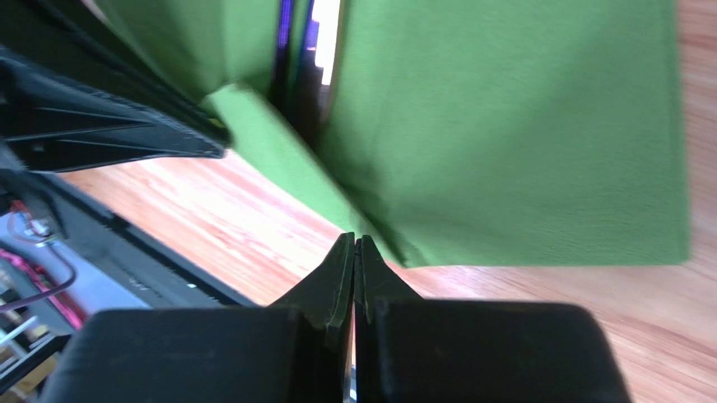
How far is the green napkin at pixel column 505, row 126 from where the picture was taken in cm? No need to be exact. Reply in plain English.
The photo places the green napkin at pixel column 505, row 126 at a depth of 11 cm.
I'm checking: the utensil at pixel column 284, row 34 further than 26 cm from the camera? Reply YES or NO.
NO
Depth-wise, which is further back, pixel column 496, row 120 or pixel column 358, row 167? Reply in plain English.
Checking pixel column 496, row 120 against pixel column 358, row 167, the farther from the camera turns out to be pixel column 358, row 167.
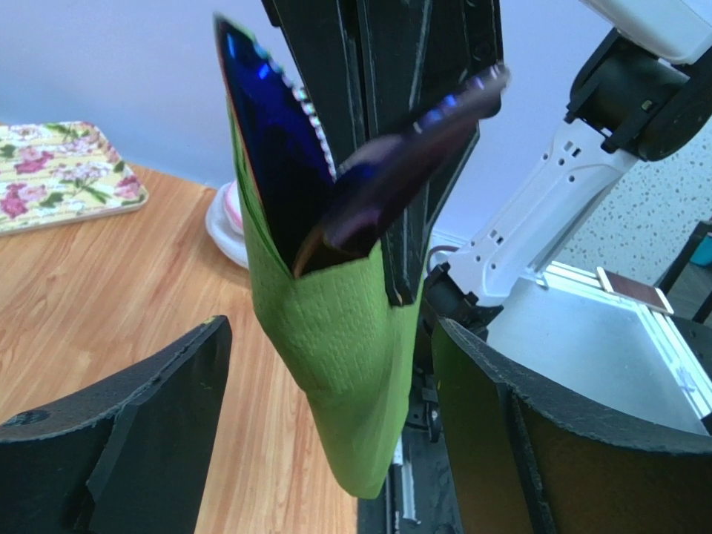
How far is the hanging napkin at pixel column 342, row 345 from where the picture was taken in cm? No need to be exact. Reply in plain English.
The photo places the hanging napkin at pixel column 342, row 345 at a depth of 12 cm.
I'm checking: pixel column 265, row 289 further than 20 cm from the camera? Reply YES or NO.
NO
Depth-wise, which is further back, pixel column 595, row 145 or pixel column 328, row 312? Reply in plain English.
Checking pixel column 595, row 145 against pixel column 328, row 312, the farther from the camera turns out to be pixel column 595, row 145.
